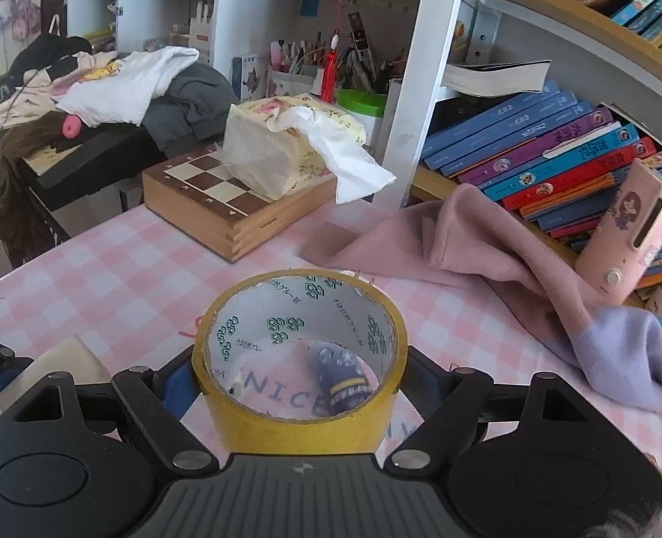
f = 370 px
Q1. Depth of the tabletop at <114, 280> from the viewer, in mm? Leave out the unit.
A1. 301

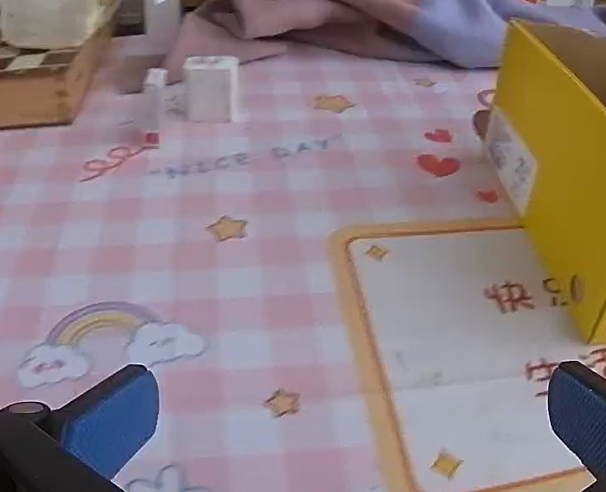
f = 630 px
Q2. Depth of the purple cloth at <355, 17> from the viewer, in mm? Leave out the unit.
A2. 622

